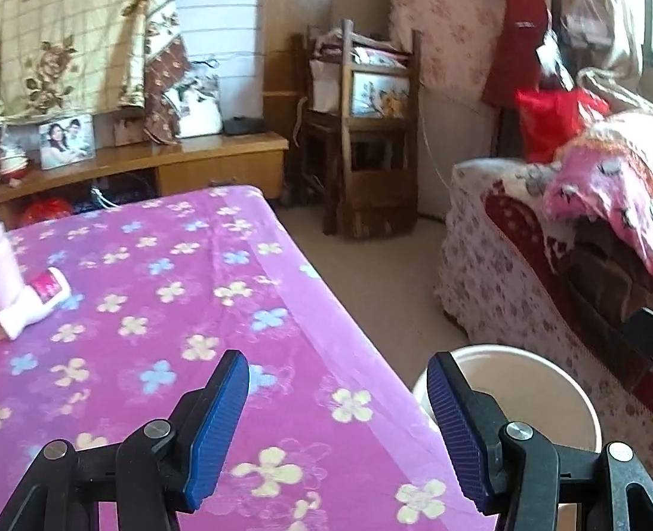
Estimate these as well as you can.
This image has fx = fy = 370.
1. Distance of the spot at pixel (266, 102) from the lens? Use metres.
1.621 m.
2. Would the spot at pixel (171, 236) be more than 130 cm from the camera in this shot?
No.
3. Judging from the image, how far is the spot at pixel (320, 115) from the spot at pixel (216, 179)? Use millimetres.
511 mm.
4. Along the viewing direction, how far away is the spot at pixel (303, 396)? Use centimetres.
30.9 cm.
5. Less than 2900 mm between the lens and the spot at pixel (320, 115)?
Yes.
